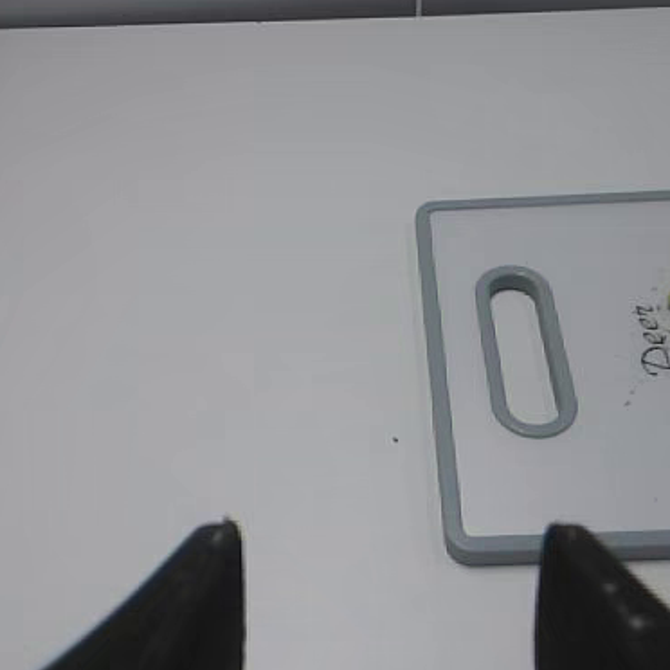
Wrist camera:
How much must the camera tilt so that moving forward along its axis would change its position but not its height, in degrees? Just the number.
48

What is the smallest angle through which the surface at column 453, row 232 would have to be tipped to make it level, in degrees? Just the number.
0

